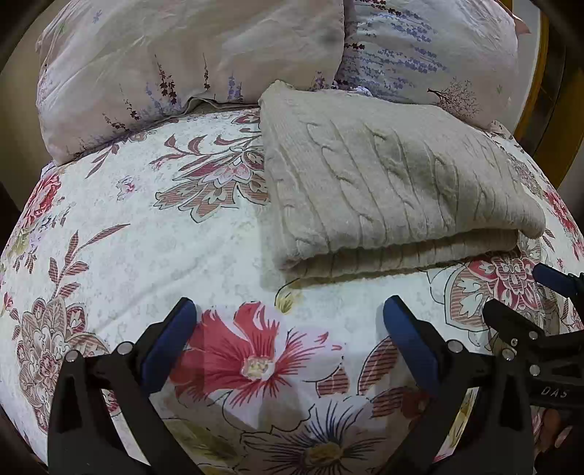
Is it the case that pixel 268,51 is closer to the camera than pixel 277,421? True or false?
False.

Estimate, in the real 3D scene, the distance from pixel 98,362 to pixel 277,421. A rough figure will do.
About 0.08m.

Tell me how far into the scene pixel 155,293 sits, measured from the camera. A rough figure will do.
About 0.14m.

